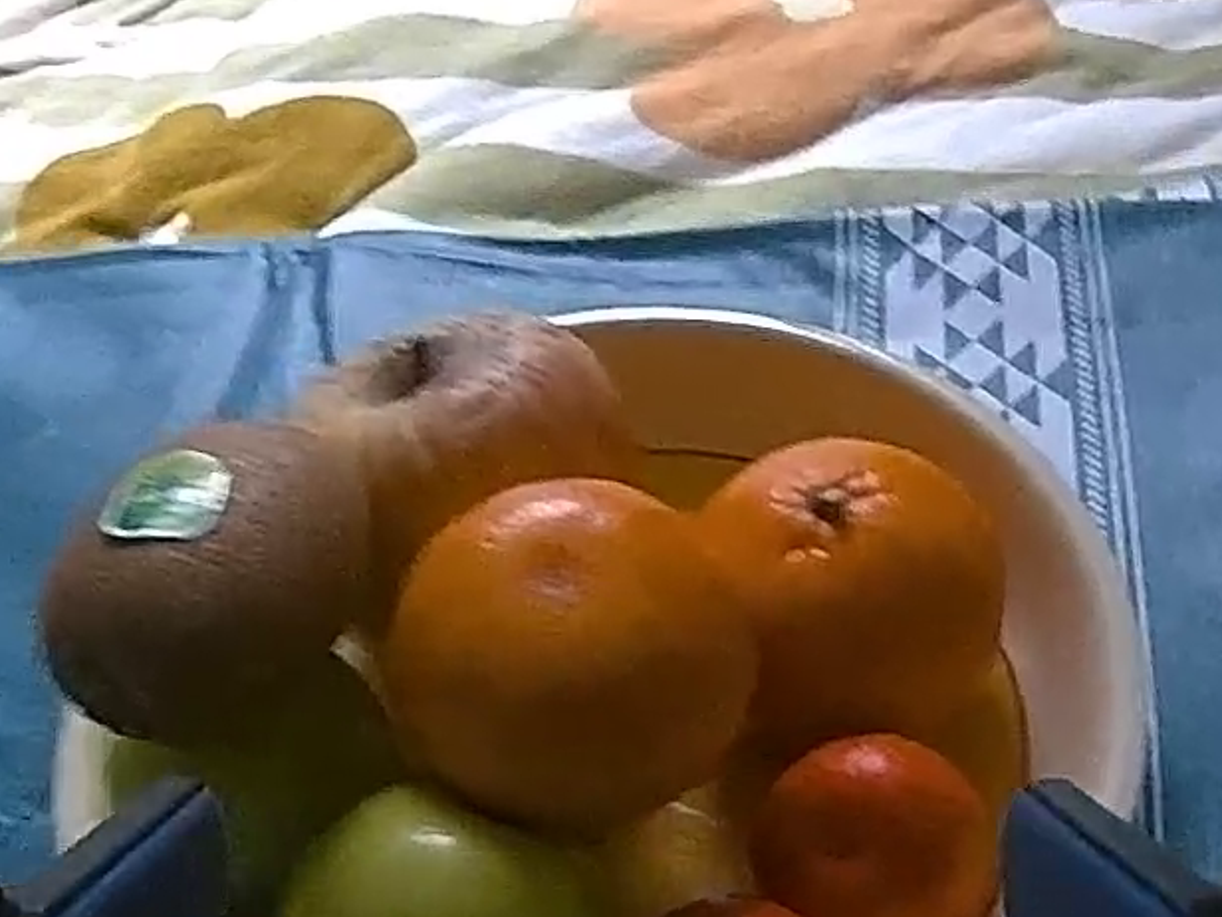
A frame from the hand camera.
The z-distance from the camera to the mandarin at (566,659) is 21.9 centimeters.
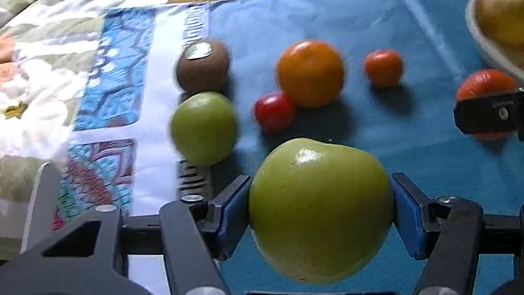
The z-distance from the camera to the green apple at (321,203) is 11.3 centimeters.
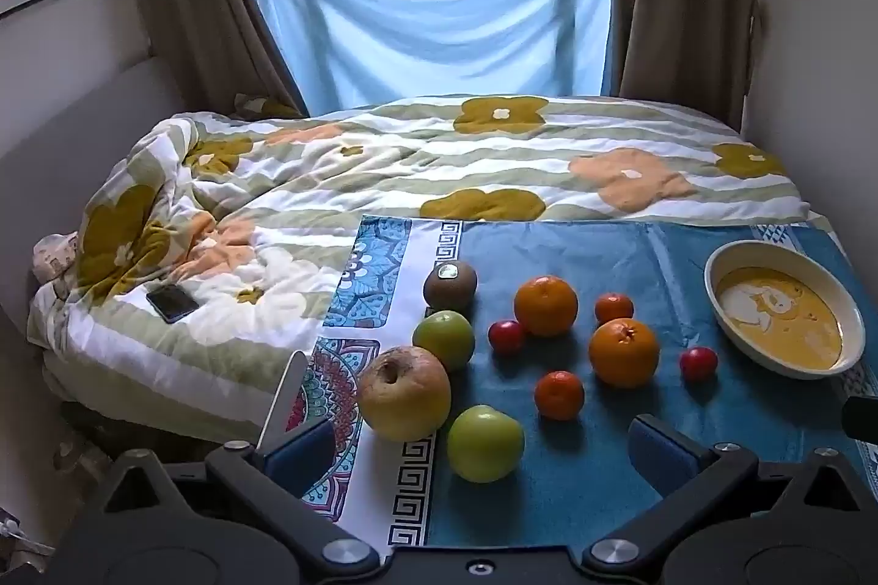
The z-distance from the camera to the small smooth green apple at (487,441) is 30.6 centimeters.
